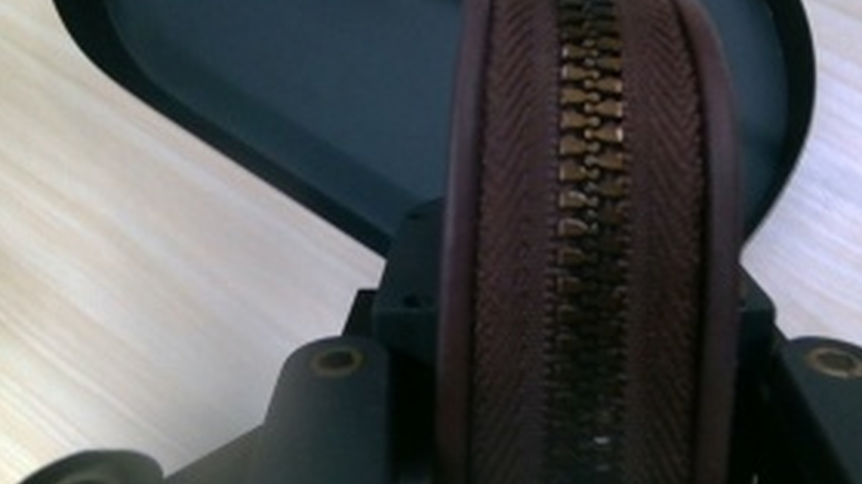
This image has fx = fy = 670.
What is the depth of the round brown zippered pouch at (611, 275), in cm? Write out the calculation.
Actual size ≈ 2.9 cm
Endpoints: (445, 269), (737, 280)
Size in pixels = √((737 − 445)² + (280 − 269)²) = 292 px
Depth = focal length × actual size / size in pixels = 670 × 2.9 / 292 = 6.7 cm
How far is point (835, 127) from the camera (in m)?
0.219
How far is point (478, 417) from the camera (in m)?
0.071
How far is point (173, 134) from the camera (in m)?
0.275
